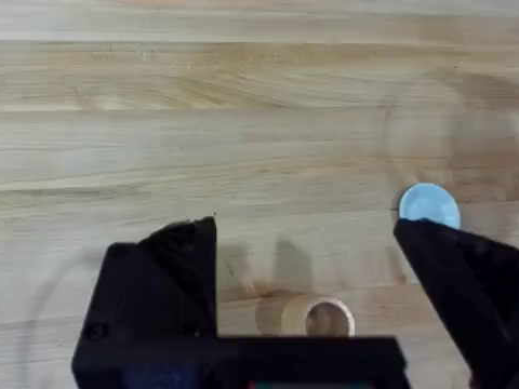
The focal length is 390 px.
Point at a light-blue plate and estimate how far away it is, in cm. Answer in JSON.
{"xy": [428, 203], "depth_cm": 48.7}
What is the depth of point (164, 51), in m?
0.490
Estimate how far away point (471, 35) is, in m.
0.563
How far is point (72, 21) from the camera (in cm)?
48.1
